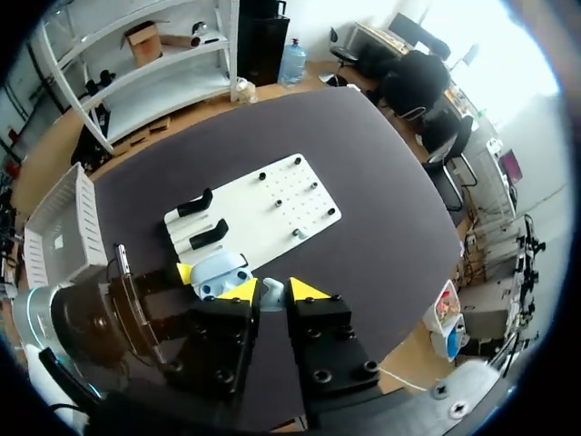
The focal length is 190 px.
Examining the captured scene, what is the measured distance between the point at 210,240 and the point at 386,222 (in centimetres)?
35.6

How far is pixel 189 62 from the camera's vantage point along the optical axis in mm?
1199

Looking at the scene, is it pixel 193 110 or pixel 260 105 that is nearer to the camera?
pixel 260 105

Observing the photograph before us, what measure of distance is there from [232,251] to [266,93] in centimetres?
162.1

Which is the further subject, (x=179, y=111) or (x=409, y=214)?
(x=179, y=111)

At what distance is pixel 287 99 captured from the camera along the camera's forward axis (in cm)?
45.2

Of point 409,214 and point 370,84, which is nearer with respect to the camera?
point 409,214

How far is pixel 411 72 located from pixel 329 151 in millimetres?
1355

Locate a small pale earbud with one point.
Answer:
(272,293)

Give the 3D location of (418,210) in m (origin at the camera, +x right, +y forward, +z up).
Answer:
(0.361, 0.405, 0.004)

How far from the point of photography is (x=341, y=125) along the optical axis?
44.8 centimetres

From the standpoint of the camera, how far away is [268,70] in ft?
4.49

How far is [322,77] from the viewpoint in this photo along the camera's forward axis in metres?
1.69

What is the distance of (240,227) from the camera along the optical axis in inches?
12.63

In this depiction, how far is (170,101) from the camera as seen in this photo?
44.81 inches

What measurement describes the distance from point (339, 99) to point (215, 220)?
19.31 inches

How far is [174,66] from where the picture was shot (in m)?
1.16

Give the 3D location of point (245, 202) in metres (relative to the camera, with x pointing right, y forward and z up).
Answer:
(-0.059, 0.337, 0.017)
